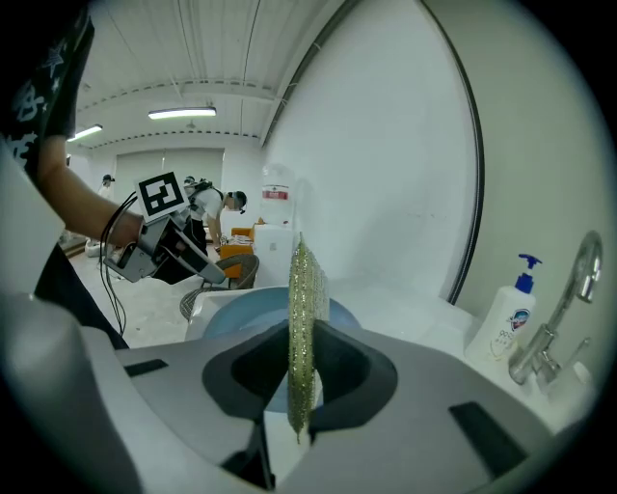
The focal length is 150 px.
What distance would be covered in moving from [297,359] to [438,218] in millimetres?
421

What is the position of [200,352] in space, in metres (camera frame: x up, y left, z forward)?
(-0.050, 0.050, 0.051)

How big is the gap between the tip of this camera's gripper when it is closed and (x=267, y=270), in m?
1.073

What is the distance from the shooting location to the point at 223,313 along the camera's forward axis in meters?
0.230

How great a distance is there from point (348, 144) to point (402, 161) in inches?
12.81

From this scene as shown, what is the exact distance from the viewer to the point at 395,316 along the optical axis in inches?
11.88

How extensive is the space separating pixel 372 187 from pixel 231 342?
56.9 cm

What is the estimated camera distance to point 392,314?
12.33 inches

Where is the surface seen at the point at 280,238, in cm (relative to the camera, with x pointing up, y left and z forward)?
(7.4, 19.6, 110.5)

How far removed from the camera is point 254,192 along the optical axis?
3382 mm

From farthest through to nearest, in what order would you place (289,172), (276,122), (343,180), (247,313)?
(276,122)
(289,172)
(343,180)
(247,313)

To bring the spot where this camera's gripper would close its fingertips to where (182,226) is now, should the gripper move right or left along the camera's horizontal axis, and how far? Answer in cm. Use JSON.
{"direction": "left", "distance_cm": 16.7}

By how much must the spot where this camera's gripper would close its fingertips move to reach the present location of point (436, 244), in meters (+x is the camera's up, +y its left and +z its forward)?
(0.063, -0.336, 0.186)

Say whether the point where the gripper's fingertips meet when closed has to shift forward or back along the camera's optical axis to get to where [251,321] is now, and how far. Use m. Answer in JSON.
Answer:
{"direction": "forward", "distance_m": 0.141}

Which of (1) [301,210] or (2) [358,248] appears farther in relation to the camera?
(1) [301,210]

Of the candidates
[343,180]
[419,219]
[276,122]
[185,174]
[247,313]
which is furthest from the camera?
[185,174]

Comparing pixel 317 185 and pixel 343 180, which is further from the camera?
pixel 317 185

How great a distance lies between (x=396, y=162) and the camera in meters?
0.378

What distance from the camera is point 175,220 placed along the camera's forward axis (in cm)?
15.4

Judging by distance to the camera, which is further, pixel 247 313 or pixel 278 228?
pixel 278 228

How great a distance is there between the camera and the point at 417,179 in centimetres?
32.4

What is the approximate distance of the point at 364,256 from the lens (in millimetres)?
522

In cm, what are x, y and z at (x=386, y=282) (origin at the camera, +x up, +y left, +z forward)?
(-10.6, -25.2, 41.3)

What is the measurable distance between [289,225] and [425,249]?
0.995 meters

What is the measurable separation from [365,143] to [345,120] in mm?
244

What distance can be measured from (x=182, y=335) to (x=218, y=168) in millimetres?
3745

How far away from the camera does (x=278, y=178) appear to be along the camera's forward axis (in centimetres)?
104.1
